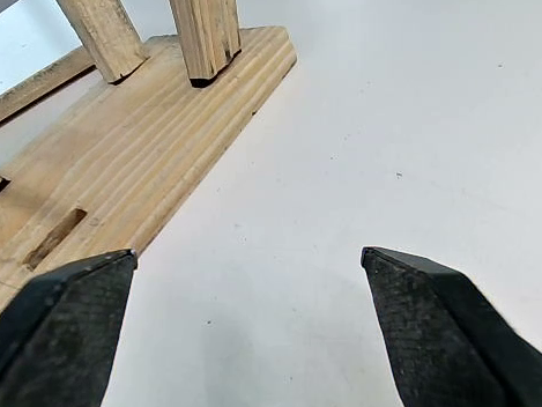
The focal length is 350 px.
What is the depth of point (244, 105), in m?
0.21
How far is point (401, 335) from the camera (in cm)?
8.0
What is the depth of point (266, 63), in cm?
22.7
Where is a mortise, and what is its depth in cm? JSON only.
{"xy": [76, 215], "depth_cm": 19.2}
